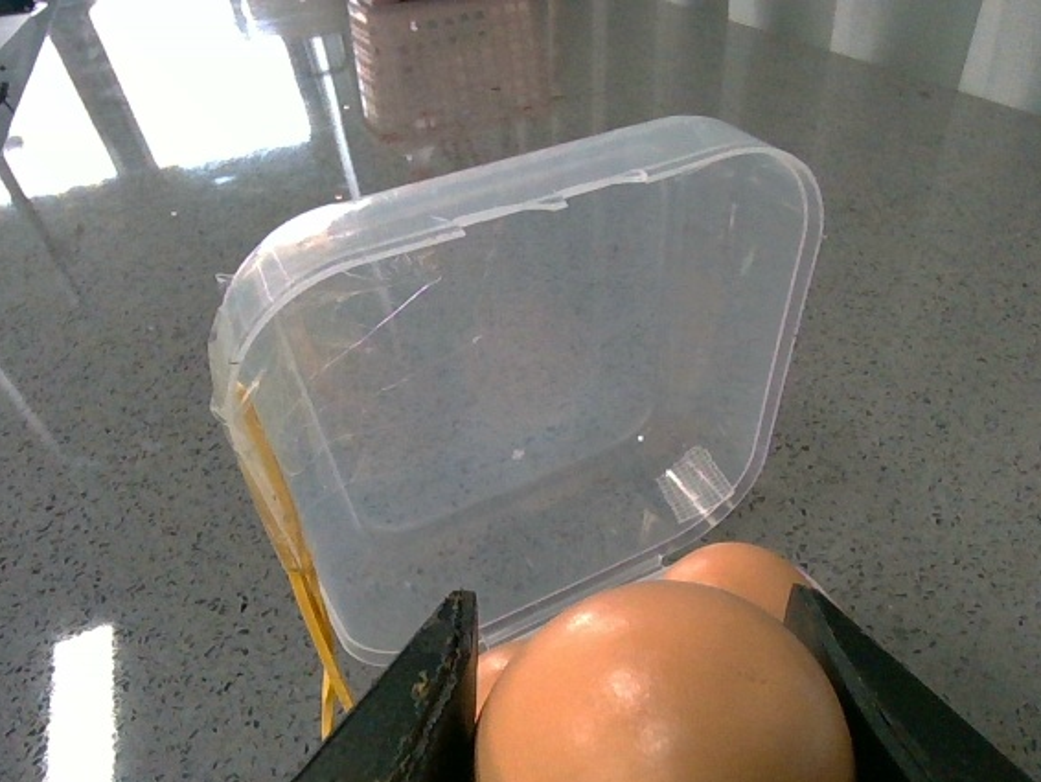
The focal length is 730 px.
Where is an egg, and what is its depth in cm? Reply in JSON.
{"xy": [663, 736], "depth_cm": 6.9}
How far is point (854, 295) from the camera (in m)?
0.334
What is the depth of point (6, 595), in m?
0.238
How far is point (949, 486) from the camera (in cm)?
24.1
